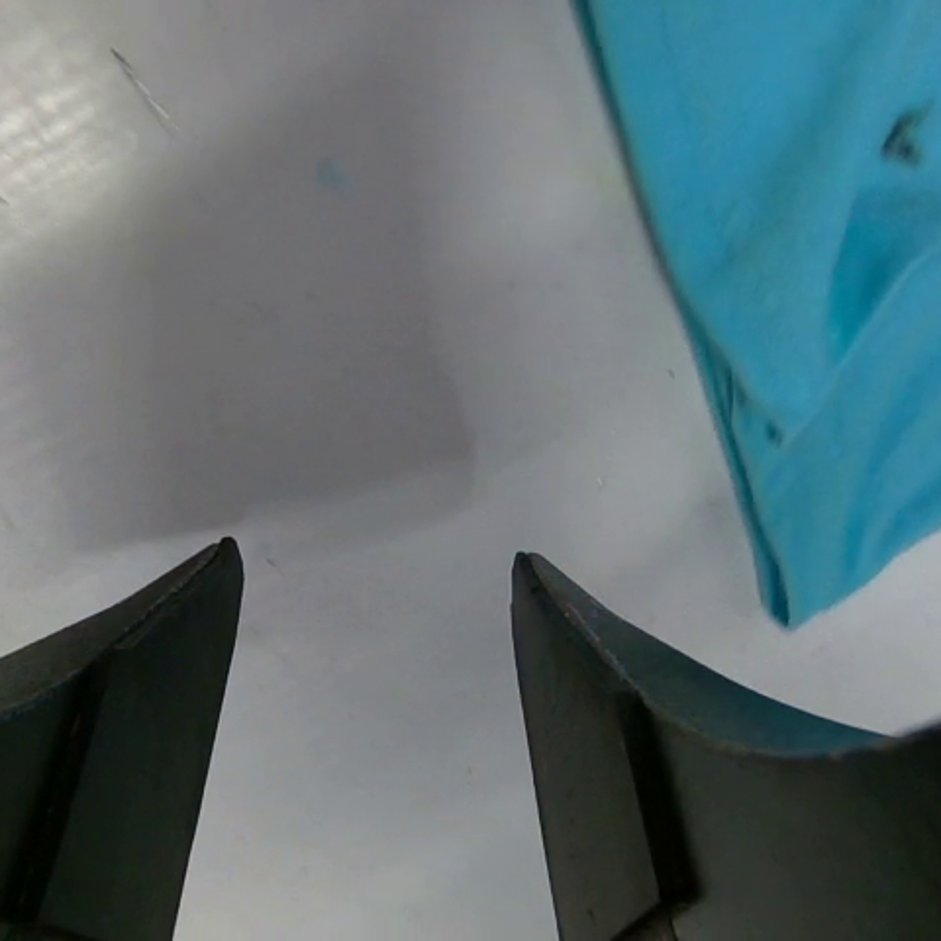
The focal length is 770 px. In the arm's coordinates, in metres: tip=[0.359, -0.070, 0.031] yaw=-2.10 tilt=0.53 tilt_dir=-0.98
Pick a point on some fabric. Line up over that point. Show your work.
Fabric: at (832, 155)
Where the gripper would land: (354, 516)
Error right in the image ≈ 0.098 m
Error up in the image ≈ 0.075 m
Image right, in the arm's axes = (cos(yaw), sin(yaw)) = (cos(-2.10), sin(-2.10)) = (-0.505, -0.863)
Image up, in the arm's axes = (-sin(yaw), cos(yaw)) = (0.863, -0.505)
Move = error right * image right + error up * image up = 0.098 * (-0.505, -0.863) + 0.075 * (0.863, -0.505) = (0.015, -0.122) m
Target = tip + move = (0.359, -0.070) + (0.015, -0.122) = (0.374, -0.192) m
Distance to move = sqrt(0.015^2 + (-0.122)^2) = 0.123 m
Lined up already (within 0.02 m)? 0.123 >= 0.02, so no
